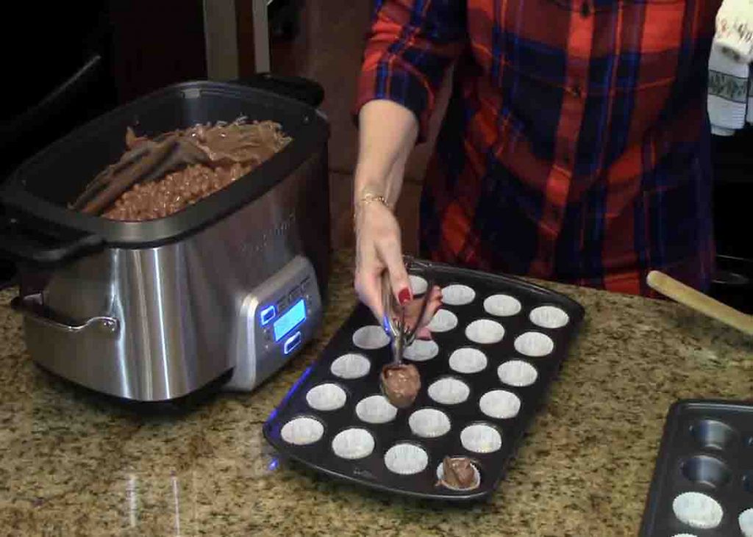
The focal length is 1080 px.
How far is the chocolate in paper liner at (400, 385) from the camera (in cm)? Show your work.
Endpoints: (401, 363), (401, 408)
Actual size ~ 4.1 cm
Size in the image = 408 - 363 = 45 px
Distance from the camera = focal length * actual size / size in the image = 1080 * 4.1 / 45 = 98.4 cm
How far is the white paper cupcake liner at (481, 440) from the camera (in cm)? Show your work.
Endpoints: (460, 438), (501, 438)
Actual size ~ 3.6 cm
Size in the image = 501 - 460 = 41 px
Distance from the camera = focal length * actual size / size in the image = 1080 * 3.6 / 41 = 94.8 cm
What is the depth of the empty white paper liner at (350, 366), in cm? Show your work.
Endpoints: (330, 366), (370, 366)
Actual size ~ 3.8 cm
Size in the image = 370 - 330 = 40 px
Distance from the camera = focal length * actual size / size in the image = 1080 * 3.8 / 40 = 102.6 cm
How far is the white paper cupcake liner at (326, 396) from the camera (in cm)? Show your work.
Endpoints: (305, 396), (346, 396)
Actual size ~ 3.7 cm
Size in the image = 346 - 305 = 41 px
Distance from the camera = focal length * actual size / size in the image = 1080 * 3.7 / 41 = 97.5 cm
